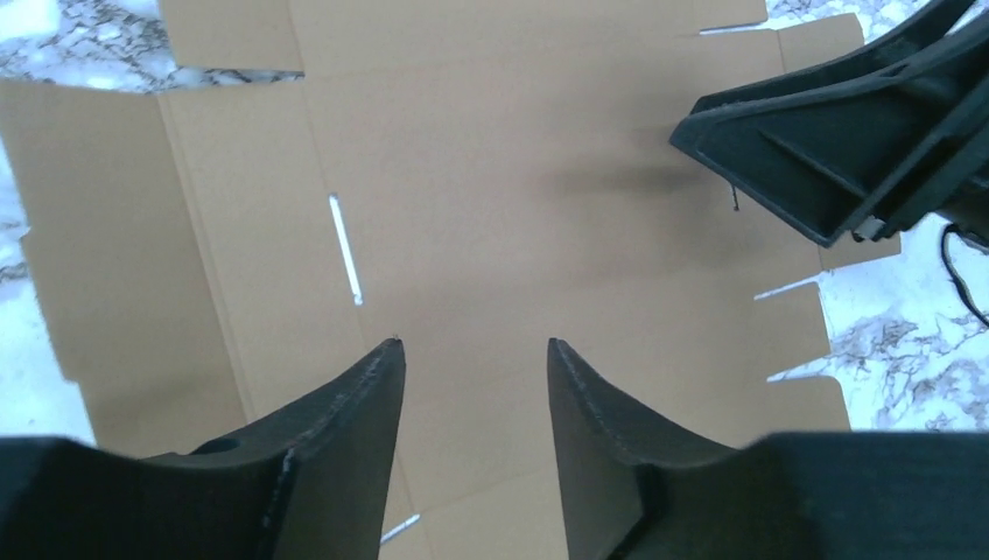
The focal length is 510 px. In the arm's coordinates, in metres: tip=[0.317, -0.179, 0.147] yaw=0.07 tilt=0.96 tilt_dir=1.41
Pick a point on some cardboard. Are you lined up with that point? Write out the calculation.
Cardboard: at (478, 119)
Spot straight below the gripper: (408, 332)
Gap right in the image: about 0.039 m
Gap up in the image: about 0.121 m
Image right, in the arm's axes = (cos(yaw), sin(yaw)) = (cos(0.07), sin(0.07)) = (0.998, 0.070)
Image up, in the arm's axes = (-sin(yaw), cos(yaw)) = (-0.070, 0.998)
Move = gap right * image right + gap up * image up = 0.039 * (0.998, 0.070) + 0.121 * (-0.070, 0.998) = (0.030, 0.123) m
Target = tip + move = (0.317, -0.179) + (0.030, 0.123) = (0.347, -0.056) m
Length of the move = sqrt(0.030^2 + 0.123^2) = 0.127 m
Lined up (within 0.02 m)? 0.127 >= 0.02, so no
